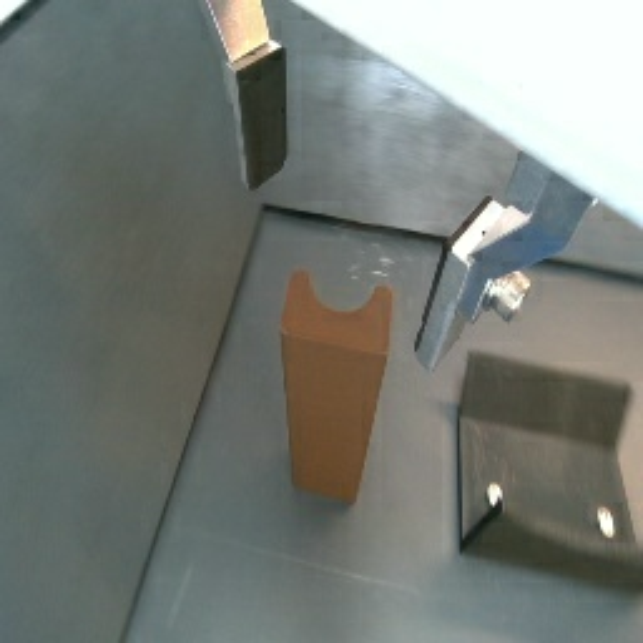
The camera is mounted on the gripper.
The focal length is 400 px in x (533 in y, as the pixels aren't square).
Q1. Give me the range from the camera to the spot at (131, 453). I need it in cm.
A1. 26.7 cm.

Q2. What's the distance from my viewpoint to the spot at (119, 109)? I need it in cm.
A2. 31.0 cm.

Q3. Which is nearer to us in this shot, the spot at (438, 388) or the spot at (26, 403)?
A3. The spot at (26, 403).

